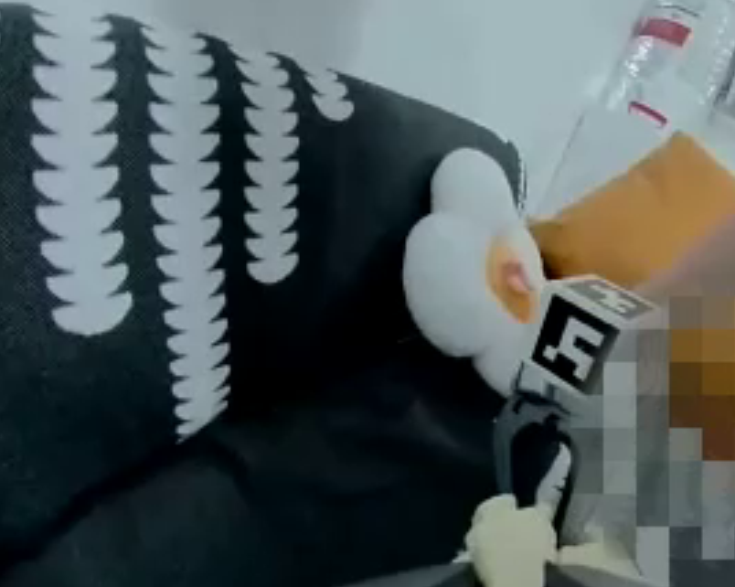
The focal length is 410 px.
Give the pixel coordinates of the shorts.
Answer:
(580,555)

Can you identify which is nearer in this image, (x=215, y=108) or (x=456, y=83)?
(x=215, y=108)

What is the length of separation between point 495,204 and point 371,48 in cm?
22.3

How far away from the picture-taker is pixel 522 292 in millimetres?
481

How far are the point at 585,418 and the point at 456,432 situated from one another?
0.506 ft

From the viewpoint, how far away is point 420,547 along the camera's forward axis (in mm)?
264

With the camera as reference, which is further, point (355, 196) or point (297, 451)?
point (355, 196)

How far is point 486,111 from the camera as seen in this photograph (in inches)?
25.19

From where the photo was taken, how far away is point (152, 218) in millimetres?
259

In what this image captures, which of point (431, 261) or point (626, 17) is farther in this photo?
point (626, 17)

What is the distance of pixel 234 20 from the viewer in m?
0.32

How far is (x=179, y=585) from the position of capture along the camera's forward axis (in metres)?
0.22

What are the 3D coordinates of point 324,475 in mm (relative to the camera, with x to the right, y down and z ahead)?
(-38, 139, 311)

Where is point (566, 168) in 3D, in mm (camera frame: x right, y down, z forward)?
(501, -349, 1003)

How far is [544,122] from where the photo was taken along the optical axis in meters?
0.81

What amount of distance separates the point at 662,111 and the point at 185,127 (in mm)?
1115

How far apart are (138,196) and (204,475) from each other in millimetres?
190

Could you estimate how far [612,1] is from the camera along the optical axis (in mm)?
750
